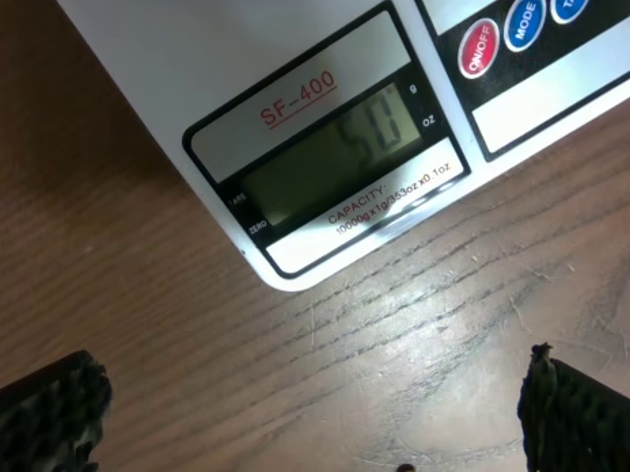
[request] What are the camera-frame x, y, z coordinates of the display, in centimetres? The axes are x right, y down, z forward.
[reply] [0.1, -1.8, 13.1]
